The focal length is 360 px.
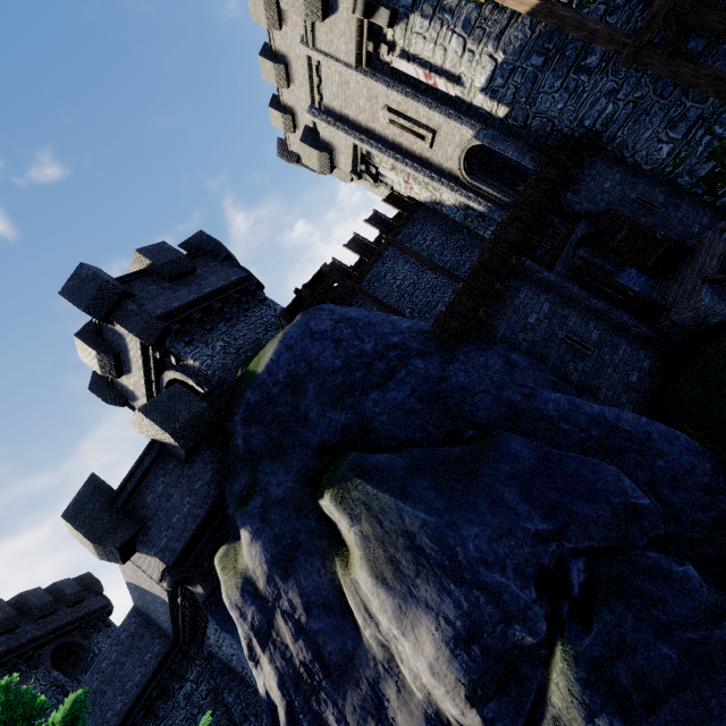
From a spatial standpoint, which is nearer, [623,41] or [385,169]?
[623,41]

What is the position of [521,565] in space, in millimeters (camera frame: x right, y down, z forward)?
(2246, 2874, 5152)

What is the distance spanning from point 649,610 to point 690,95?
557 inches

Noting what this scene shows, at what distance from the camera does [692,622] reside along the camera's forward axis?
4535 mm

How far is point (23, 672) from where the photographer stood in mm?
17266

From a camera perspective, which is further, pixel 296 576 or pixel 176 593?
pixel 176 593

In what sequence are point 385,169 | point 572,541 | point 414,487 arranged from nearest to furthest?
point 572,541 < point 414,487 < point 385,169

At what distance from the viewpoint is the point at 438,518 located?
19.0 ft

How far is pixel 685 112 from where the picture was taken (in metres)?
11.0

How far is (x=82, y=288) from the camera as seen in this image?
487 inches

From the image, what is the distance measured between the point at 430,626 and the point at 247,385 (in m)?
7.76

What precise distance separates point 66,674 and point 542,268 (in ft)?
104

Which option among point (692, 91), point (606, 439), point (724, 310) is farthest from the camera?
point (692, 91)

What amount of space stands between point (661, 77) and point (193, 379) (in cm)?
1774

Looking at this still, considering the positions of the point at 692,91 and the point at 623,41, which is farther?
the point at 692,91

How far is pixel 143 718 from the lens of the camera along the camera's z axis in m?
17.0

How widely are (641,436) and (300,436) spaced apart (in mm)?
7224

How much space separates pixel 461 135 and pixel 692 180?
8104mm

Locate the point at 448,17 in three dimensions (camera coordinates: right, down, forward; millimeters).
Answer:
(2911, -11738, 12336)

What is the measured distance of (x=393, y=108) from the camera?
51.3 ft

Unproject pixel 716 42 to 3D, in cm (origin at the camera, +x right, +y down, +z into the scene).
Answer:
(1007, -913, 1034)

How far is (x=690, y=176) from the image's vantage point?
1166 centimetres

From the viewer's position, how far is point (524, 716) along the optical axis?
4.63 m
